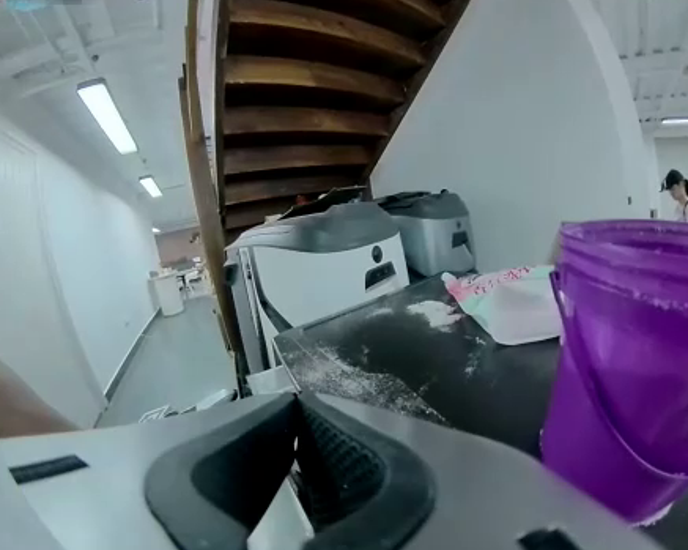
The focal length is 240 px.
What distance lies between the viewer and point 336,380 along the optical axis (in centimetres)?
27.8

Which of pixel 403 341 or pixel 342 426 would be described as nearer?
pixel 342 426

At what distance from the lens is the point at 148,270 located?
3.346m

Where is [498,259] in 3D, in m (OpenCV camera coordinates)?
(0.834, -0.085, 1.211)

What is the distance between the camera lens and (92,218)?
1.644m

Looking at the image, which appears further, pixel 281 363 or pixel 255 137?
pixel 255 137

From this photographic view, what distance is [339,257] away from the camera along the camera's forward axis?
643 millimetres

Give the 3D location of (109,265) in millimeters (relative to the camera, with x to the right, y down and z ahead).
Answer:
(-2646, -124, 1924)

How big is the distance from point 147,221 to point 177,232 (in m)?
0.564

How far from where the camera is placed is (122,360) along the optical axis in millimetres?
1718

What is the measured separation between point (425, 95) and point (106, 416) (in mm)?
3167

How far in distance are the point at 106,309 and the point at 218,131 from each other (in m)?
2.172

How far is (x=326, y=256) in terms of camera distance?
62.6 centimetres

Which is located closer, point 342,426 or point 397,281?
point 342,426

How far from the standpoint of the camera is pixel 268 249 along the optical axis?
0.669m

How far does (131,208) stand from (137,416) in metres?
3.558

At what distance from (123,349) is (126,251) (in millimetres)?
1530

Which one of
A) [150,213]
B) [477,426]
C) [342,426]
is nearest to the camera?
[342,426]

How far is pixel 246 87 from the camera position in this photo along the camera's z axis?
0.890 metres

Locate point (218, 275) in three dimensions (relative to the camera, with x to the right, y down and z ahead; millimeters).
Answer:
(-869, -2, 1499)

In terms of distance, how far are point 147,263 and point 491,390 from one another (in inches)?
184.61

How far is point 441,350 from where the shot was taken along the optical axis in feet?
1.029

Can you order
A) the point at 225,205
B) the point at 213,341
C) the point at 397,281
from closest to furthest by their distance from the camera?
the point at 397,281
the point at 225,205
the point at 213,341
